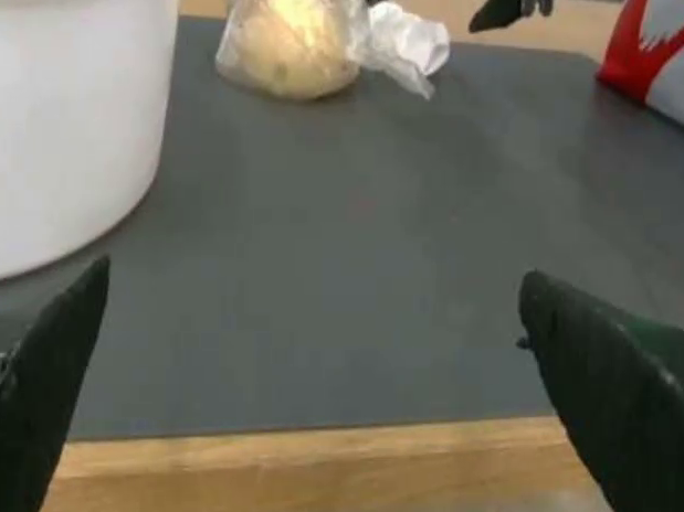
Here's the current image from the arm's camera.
How far back from the lens is the point at (395, 470), in m? Return JSON. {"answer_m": 0.183}
Order the point at (14, 241) and the point at (614, 264) by distance to the camera: which is closest? Return JSON. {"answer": "point at (14, 241)"}
What depth would a depth sensor at the camera report for the point at (147, 135), in m? Return JSON. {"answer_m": 0.224}
So is the point at (408, 290) further from the camera than 0.52 m, would you say? Return JSON. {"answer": false}
